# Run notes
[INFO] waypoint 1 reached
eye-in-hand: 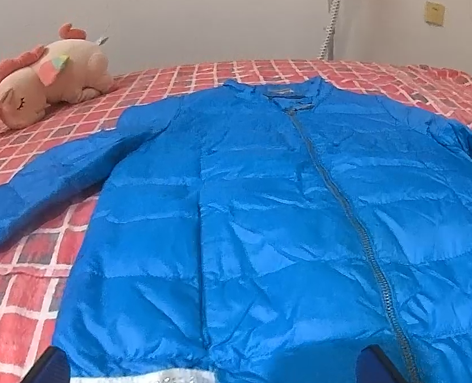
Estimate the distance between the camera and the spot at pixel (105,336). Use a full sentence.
The distance between the lens and the spot at pixel (105,336) is 189 millimeters.
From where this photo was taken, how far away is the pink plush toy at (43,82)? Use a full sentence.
Along the camera's viewing axis, the pink plush toy at (43,82) is 601 millimeters out.
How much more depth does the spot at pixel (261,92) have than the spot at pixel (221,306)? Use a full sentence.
The front-to-back separation from the spot at pixel (221,306) back to the spot at pixel (261,92) is 350 millimeters.
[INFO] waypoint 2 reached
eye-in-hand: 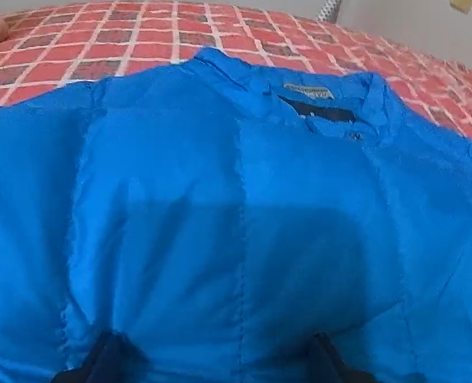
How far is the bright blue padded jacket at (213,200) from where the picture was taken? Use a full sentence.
By my estimate, the bright blue padded jacket at (213,200) is 129 millimeters from the camera.
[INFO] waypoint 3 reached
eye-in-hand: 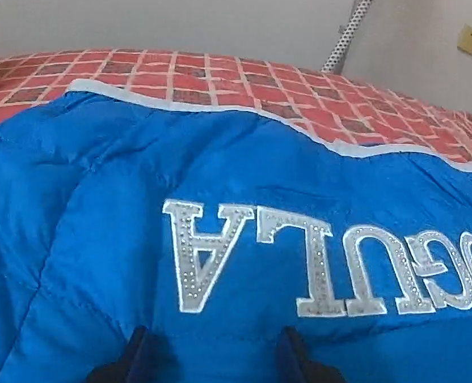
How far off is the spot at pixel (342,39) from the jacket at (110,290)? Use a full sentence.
The distance separating the jacket at (110,290) and the spot at pixel (342,39) is roughly 748 millimeters.
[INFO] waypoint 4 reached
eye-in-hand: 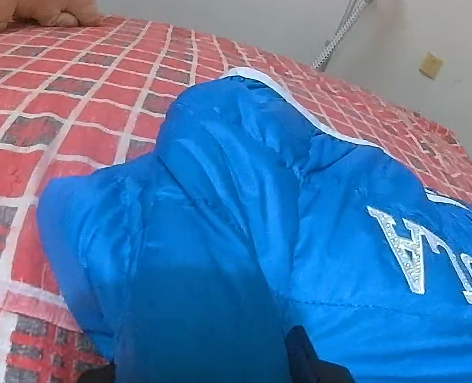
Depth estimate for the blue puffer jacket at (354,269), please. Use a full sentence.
From where the picture was taken, the blue puffer jacket at (354,269) is about 139 millimeters away.
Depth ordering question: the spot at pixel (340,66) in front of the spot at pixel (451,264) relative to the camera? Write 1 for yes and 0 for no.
0
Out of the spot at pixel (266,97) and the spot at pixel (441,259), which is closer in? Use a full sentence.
Between the spot at pixel (266,97) and the spot at pixel (441,259), the one that comes first in depth is the spot at pixel (441,259).
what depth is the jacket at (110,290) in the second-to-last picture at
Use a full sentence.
The distance between the lens and the jacket at (110,290) in the second-to-last picture is 112 millimeters.
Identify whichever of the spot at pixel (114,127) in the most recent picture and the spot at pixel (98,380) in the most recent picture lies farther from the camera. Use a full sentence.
Of the spot at pixel (114,127) in the most recent picture and the spot at pixel (98,380) in the most recent picture, the more remote from the camera is the spot at pixel (114,127) in the most recent picture.
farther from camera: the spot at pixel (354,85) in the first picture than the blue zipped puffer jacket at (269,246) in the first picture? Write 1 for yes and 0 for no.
1
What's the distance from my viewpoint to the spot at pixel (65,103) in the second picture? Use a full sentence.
The photo places the spot at pixel (65,103) in the second picture at a depth of 198 millimeters.
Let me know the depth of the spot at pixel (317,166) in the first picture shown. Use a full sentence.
The camera sees the spot at pixel (317,166) in the first picture shown at a depth of 366 millimeters.
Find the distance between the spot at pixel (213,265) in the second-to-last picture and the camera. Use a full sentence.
The spot at pixel (213,265) in the second-to-last picture is at a depth of 128 millimeters.
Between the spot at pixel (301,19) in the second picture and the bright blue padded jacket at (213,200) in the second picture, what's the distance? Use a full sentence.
A string stretched from the spot at pixel (301,19) in the second picture to the bright blue padded jacket at (213,200) in the second picture would measure 521 millimeters.
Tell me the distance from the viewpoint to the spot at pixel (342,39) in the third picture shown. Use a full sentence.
From where the picture was taken, the spot at pixel (342,39) in the third picture shown is about 695 millimeters away.
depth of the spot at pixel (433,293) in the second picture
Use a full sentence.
The distance from the camera to the spot at pixel (433,293) in the second picture comes out to 130 millimeters.
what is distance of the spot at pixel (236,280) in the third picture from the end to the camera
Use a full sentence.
By my estimate, the spot at pixel (236,280) in the third picture from the end is 118 millimeters from the camera.
